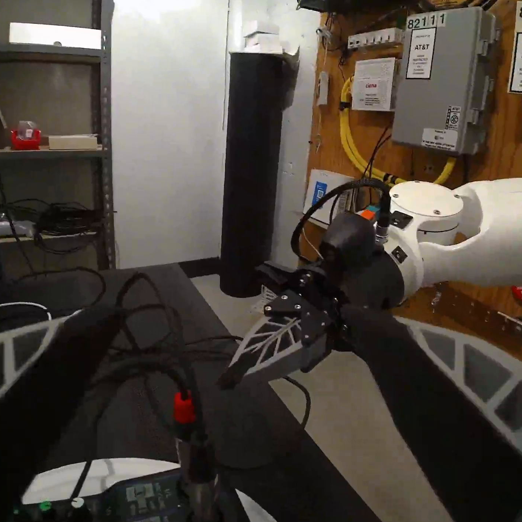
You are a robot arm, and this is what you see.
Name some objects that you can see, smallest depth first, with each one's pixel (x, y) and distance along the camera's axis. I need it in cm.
1. gray utility box: [448, 65]; 87.0 cm
2. white box: [19, 33]; 119.8 cm
3. white box: [373, 88]; 120.4 cm
4. yellow cable: [348, 143]; 138.0 cm
5. white box: [90, 141]; 142.0 cm
6. white box: [321, 182]; 147.1 cm
7. white box: [262, 43]; 165.4 cm
8. black cylinder: [257, 83]; 169.0 cm
9. white box: [251, 27]; 169.4 cm

